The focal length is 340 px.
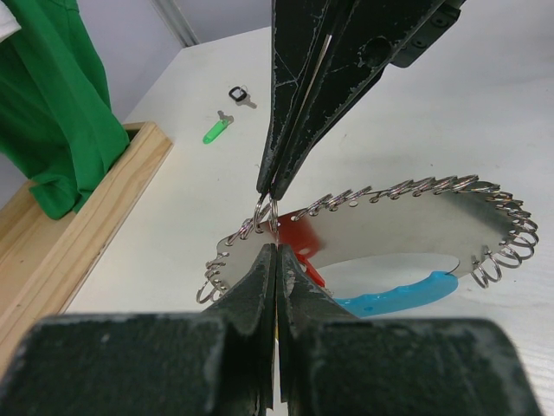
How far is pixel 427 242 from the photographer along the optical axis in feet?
0.582

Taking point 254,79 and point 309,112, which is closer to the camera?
point 309,112

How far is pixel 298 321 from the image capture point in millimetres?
70

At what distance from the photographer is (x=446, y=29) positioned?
0.121 meters

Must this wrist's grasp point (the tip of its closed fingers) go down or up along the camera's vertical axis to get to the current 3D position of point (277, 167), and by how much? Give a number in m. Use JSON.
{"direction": "up", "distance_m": 0.036}

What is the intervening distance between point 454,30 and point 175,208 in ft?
1.402

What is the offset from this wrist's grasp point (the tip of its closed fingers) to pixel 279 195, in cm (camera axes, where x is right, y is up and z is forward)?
(0.1, 2.4, 0.1)

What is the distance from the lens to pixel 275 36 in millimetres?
105

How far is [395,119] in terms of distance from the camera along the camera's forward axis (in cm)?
37.8

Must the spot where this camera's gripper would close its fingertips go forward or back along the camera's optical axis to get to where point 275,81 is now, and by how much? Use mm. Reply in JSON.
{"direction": "back", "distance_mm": 34}

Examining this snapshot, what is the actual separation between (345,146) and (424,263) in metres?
0.172

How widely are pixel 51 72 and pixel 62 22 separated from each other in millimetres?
58

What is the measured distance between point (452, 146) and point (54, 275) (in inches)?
18.20

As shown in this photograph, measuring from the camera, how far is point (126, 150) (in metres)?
0.476

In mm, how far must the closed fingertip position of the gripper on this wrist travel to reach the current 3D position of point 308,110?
62

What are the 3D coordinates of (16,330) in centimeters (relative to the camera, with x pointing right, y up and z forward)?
(-29.1, -13.5, 36.6)

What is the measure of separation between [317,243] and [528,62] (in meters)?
0.344

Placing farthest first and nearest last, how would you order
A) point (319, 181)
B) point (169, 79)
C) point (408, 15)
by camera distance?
point (169, 79) → point (319, 181) → point (408, 15)

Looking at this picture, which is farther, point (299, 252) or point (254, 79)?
point (254, 79)

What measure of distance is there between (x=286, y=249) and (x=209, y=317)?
0.335ft

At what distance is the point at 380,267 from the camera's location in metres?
0.281

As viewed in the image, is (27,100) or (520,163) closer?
(520,163)

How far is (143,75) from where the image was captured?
0.739 meters

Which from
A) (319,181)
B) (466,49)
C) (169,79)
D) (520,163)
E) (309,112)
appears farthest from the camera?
(169,79)

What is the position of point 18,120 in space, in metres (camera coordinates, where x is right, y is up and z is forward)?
(-0.380, 0.126, 0.482)

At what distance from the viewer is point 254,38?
0.662 meters

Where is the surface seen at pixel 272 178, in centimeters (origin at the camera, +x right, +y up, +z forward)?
(-0.4, 1.2, 14.5)
